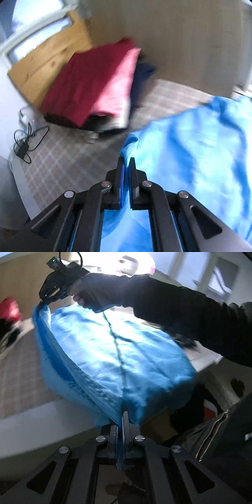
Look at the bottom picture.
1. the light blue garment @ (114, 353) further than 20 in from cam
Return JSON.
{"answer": false}
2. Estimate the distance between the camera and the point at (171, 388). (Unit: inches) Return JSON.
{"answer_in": 12.4}
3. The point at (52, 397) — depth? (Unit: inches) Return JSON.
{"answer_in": 7.5}
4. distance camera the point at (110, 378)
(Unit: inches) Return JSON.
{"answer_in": 10.4}
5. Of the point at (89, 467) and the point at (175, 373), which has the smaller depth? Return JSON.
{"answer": "point at (89, 467)"}
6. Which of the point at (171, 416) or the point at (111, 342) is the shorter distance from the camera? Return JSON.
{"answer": "point at (111, 342)"}
